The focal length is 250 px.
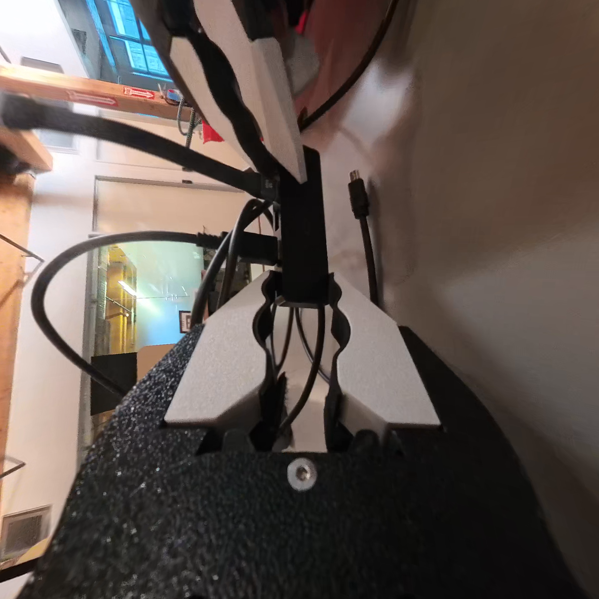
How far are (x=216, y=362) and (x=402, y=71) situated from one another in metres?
0.174

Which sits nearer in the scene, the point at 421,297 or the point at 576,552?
the point at 576,552

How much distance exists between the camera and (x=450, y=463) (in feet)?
0.181

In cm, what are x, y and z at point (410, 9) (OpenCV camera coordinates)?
(5.7, -14.9, 12.9)

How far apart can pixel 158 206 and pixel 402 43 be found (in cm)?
465.3

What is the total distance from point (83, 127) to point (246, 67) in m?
0.078

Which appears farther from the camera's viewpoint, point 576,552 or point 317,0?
point 317,0

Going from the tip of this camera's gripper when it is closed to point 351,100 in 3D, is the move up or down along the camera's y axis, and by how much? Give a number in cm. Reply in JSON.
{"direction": "up", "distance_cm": 13.1}

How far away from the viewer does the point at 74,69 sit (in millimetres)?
3618

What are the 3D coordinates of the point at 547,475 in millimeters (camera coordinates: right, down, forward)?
(82, 58, 83)

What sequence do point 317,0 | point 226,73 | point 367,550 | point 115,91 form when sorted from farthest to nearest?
point 115,91 > point 317,0 > point 226,73 > point 367,550

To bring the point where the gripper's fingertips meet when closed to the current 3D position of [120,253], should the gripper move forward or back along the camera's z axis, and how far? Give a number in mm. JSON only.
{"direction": "forward", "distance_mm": 3526}

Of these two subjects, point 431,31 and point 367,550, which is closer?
point 367,550

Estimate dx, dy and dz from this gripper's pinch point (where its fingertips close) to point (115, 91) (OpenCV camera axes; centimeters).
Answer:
(-200.4, -224.7, 258.6)

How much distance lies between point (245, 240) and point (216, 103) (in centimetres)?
8.6

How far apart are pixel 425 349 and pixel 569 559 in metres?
0.078

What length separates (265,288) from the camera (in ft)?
0.386

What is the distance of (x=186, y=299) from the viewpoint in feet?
12.460

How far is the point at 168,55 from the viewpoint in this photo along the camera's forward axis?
15.3 cm

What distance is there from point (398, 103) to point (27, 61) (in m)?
5.819

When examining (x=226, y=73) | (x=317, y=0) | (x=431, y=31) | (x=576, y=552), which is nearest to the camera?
(x=576, y=552)

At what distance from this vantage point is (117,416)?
63 millimetres

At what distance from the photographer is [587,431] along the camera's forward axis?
0.242 ft

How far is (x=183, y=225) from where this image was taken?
13.187 feet

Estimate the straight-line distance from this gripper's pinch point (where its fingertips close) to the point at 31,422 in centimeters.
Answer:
435.4

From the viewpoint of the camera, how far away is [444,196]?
0.115 meters

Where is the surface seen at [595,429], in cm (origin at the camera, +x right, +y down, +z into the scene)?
(8.5, 3.7, 7.2)
